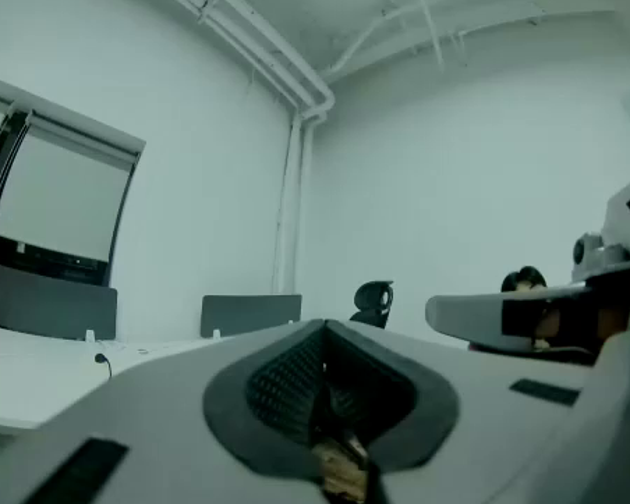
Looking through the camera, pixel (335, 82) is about 2.1 m away.
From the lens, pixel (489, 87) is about 1.1 m away.
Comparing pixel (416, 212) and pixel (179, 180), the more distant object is pixel (416, 212).
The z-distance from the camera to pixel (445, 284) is 1.3 m.
